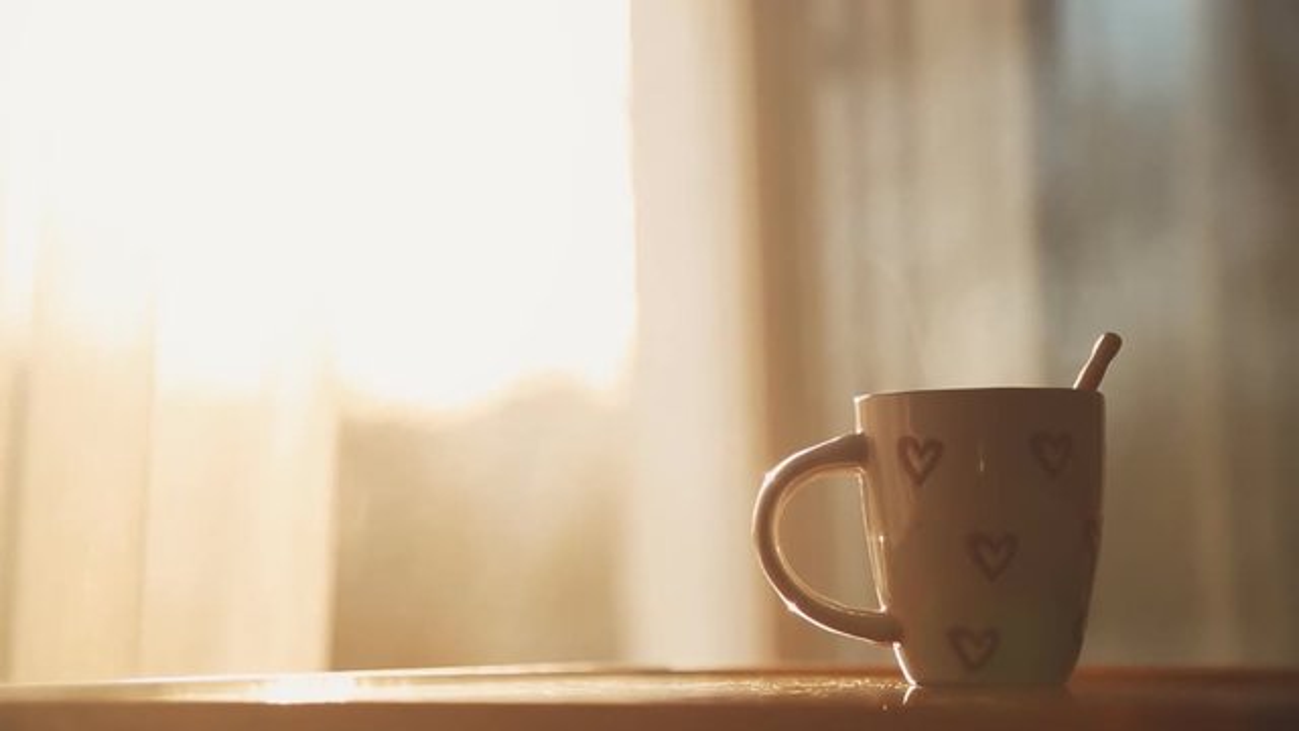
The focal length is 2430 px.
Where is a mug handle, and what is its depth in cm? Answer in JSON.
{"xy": [776, 557], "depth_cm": 86.3}
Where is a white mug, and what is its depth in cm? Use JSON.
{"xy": [961, 530], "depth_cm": 82.1}
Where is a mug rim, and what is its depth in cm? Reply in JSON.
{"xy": [979, 392], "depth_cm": 82.1}
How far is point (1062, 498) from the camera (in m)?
0.82
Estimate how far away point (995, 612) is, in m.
0.82
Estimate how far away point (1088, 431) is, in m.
0.83
